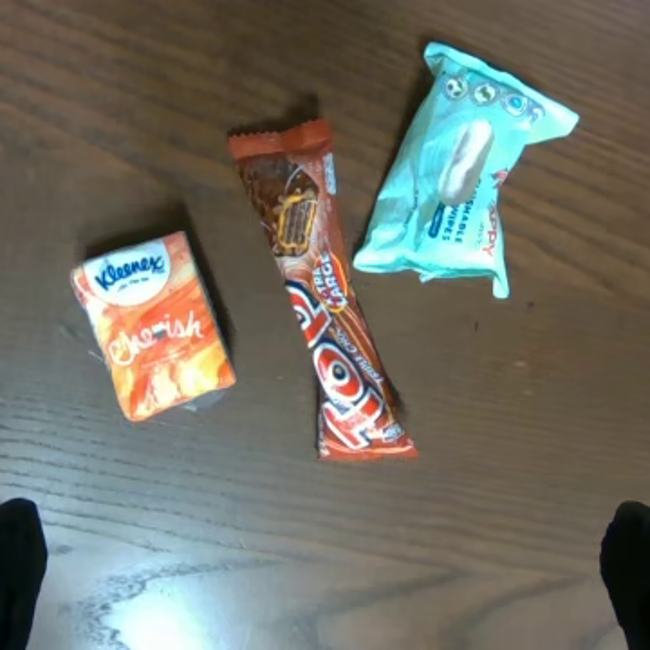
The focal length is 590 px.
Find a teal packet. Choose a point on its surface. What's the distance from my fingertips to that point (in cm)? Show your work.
Where the fingertips would meet: pixel (317, 534), depth ~ 9.5 cm
Teal packet: pixel (484, 116), depth ~ 28.3 cm
Ahead = object depth - fingertip depth = 28.3 - 9.5 = 18.8 cm
Right of the fingertips ~ 7.9 cm
Down from the fingertips ~ -13.5 cm
Straight-line distance = sqrt(ahead**2 + right**2 + down**2) = sqrt(18.8**2 + 7.9**2 + (-13.5)**2) = 24.5 cm
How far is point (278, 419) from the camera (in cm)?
31.0
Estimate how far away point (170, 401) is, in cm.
26.0
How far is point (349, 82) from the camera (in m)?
0.307
